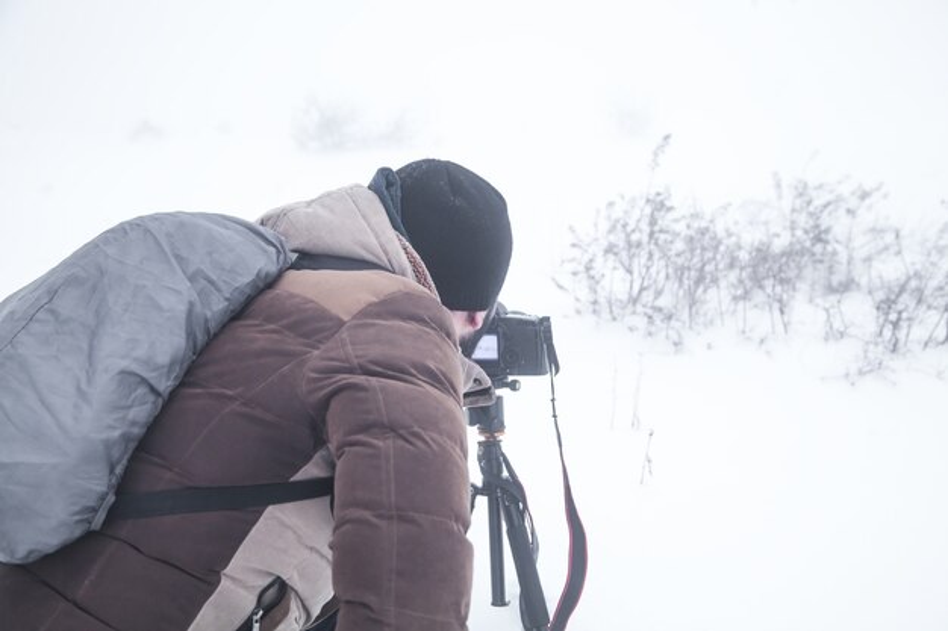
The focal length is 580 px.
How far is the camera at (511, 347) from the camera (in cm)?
150.8
